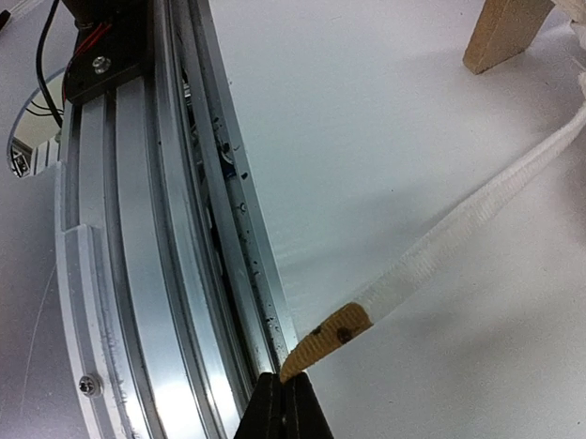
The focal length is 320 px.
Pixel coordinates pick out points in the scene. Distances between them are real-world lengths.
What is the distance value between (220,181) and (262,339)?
0.270 ft

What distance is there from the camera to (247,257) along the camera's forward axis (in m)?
0.15

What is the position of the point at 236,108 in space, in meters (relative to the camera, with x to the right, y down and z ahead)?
(-0.033, -0.065, 0.180)

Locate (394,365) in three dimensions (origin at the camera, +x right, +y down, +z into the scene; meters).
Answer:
(0.046, 0.066, 0.131)

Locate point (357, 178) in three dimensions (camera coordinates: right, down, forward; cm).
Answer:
(3.2, -2.1, 15.9)

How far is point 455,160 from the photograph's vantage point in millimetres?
156

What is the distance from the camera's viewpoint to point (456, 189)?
0.15 meters

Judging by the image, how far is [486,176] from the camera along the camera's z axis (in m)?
0.15

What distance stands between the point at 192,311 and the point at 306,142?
103mm

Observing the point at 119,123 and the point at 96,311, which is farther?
the point at 119,123

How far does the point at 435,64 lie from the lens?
177 millimetres

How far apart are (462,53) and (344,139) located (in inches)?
4.43

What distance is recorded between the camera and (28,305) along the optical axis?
0.14m

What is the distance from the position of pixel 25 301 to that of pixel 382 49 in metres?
0.28

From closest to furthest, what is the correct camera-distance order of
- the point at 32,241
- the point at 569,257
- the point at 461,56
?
the point at 569,257 < the point at 32,241 < the point at 461,56

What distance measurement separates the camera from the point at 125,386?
0.415ft

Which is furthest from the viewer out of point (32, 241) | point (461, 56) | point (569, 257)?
point (461, 56)

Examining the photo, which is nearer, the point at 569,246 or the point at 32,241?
the point at 569,246

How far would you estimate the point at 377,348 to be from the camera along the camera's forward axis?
0.13m

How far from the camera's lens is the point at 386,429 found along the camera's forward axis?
122 millimetres

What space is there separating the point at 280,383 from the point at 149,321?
8.1cm

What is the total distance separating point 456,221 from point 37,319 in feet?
0.78
